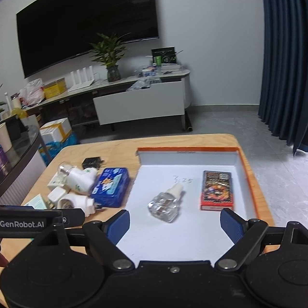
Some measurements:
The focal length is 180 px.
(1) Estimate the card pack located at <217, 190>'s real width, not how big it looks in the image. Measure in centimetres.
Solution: ~5.5 centimetres
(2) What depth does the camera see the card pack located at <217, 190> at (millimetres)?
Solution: ~310 millimetres
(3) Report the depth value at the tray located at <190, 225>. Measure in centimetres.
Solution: ~28.2 centimetres
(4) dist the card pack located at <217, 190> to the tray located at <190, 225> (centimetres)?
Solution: ~7.9 centimetres
